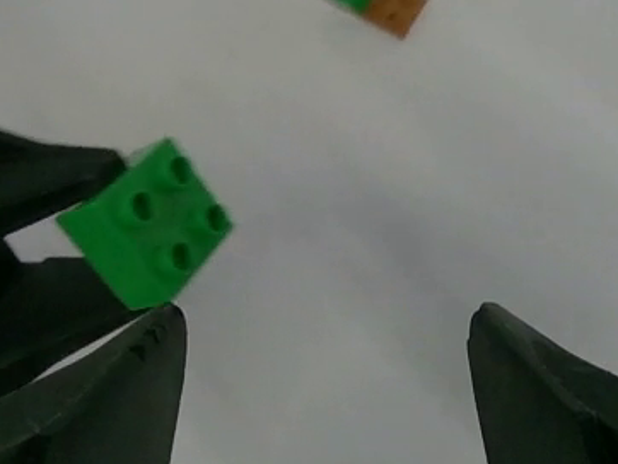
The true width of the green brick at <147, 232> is 4 cm.
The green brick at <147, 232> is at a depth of 17 cm.
